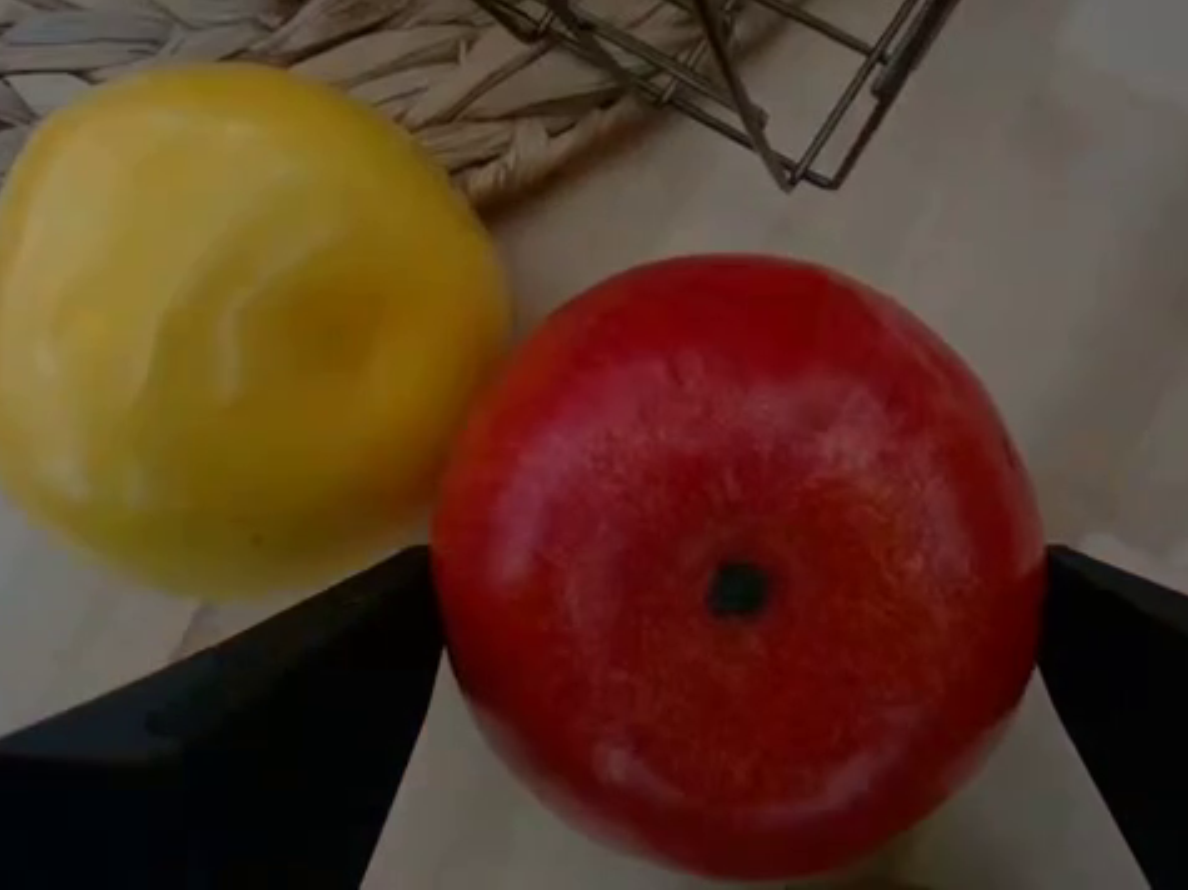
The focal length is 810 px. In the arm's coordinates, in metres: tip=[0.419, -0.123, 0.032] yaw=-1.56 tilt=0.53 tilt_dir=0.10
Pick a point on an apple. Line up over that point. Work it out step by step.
Apple: pixel (736, 566)
Spot straight below the gripper: (748, 588)
Offset right in the picture ≈ -0.002 m
Offset up in the picture ≈ 0.002 m
Picture right, in the arm's axes = (cos(yaw), sin(yaw)) = (cos(-1.56), sin(-1.56)) = (0.011, -1.000)
Picture up, in the arm's axes = (-sin(yaw), cos(yaw)) = (1.000, 0.011)
Move = offset right × picture right + offset up × picture up = -0.002 × (0.011, -1.000) + 0.002 × (1.000, 0.011) = (0.002, 0.002) m
Goal = tip + move = (0.419, -0.123) + (0.002, 0.002) = (0.421, -0.121) m
Length of the move = √(0.002² + 0.002²) = 0.003 m
Already lined up (within 0.02 m)? 0.003 < 0.02, so yes
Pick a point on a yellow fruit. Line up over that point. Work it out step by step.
Yellow fruit: pixel (218, 316)
Spot straight below the gripper: (748, 588)
Offset right in the picture ≈ -0.065 m
Offset up in the picture ≈ 0.033 m
Picture right, in the arm's axes = (cos(yaw), sin(yaw)) = (cos(-1.56), sin(-1.56)) = (0.011, -1.000)
Picture up, in the arm's axes = (-sin(yaw), cos(yaw)) = (1.000, 0.011)
Move = offset right × picture right + offset up × picture up = -0.065 × (0.011, -1.000) + 0.033 × (1.000, 0.011) = (0.032, 0.065) m
Goal = tip + move = (0.419, -0.123) + (0.032, 0.065) = (0.451, -0.058) m
Length of the move = √(0.032² + 0.065²) = 0.072 m
Already lined up (within 0.02 m)? 0.072 ≥ 0.02, so no
